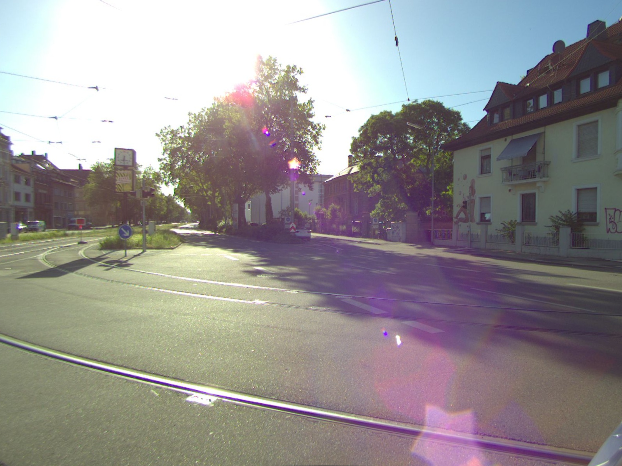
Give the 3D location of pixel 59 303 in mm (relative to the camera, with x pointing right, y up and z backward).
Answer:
(-4370, -1180, -6906)

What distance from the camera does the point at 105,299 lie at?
7258 millimetres

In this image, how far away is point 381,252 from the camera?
20.6 metres

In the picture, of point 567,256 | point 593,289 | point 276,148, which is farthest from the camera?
point 276,148

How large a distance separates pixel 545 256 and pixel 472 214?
764 centimetres

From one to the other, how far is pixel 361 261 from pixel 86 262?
32.2ft

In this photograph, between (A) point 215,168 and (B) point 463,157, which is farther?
(A) point 215,168

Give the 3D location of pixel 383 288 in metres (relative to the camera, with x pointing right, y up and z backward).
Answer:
(1.64, -1.19, -8.62)

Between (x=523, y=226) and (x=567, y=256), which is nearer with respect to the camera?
(x=567, y=256)

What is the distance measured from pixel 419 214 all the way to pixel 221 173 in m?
28.8

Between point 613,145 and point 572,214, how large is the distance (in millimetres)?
3628

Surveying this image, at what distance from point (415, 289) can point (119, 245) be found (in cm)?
1778

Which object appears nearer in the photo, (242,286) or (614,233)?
(242,286)

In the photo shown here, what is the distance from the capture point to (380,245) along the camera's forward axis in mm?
27686

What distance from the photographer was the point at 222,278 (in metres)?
10.0

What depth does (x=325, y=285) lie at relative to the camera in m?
8.92

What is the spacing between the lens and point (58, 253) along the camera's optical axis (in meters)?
16.9

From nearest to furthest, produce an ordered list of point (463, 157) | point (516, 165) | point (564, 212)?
1. point (564, 212)
2. point (516, 165)
3. point (463, 157)

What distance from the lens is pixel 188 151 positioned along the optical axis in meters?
66.7

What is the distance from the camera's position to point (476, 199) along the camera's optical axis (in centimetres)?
2765

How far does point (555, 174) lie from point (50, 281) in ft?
77.8

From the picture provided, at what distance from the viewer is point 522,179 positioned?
22832mm

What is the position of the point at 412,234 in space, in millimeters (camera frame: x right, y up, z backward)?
(8570, -113, -32312)
